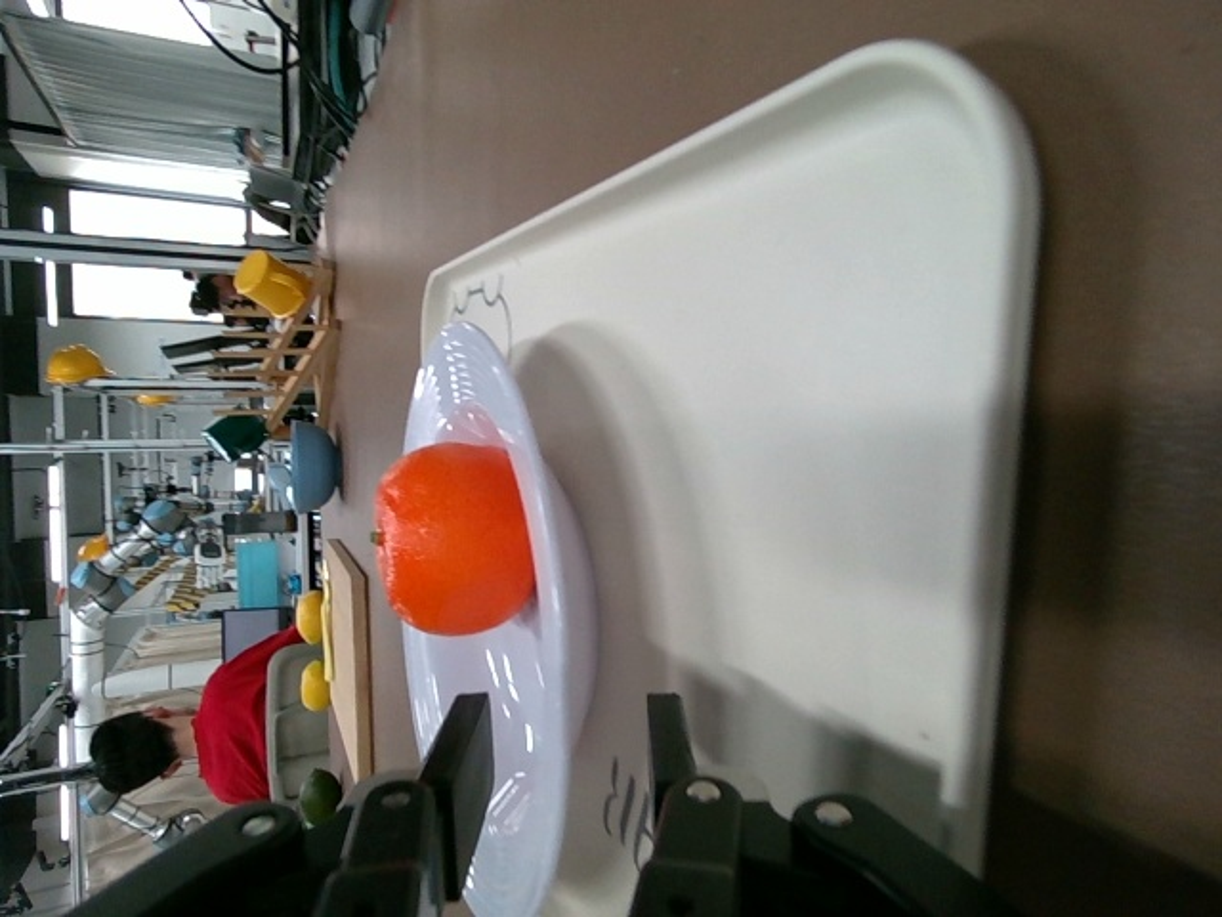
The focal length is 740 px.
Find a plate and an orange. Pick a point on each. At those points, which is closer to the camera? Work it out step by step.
Plate: at (506, 868), depth ≈ 22.8 cm
Orange: at (455, 564), depth ≈ 26.4 cm
Comparison: 22.8 < 26.4
Closer: plate
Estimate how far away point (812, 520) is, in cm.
15.5
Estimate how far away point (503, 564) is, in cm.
26.8
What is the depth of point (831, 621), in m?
0.150
